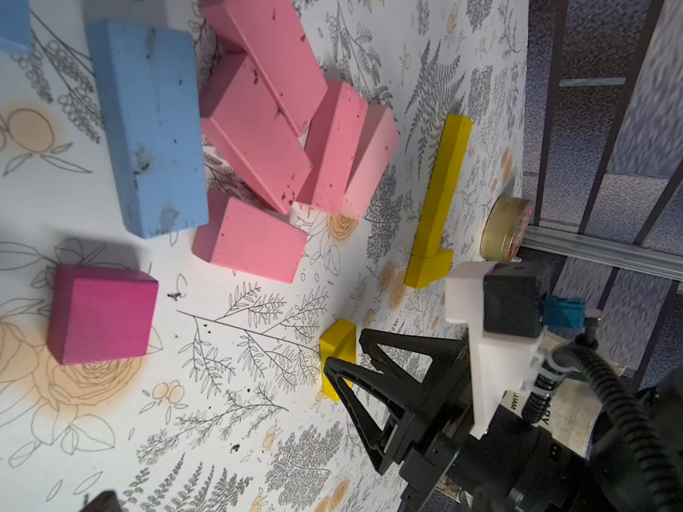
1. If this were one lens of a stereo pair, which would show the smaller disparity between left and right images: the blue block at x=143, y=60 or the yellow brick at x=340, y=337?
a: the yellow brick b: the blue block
a
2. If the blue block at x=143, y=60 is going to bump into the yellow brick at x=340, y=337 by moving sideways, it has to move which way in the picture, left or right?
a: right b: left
a
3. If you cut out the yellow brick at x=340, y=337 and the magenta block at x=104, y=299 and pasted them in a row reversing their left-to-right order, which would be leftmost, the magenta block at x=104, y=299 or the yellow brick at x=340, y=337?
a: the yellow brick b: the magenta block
a
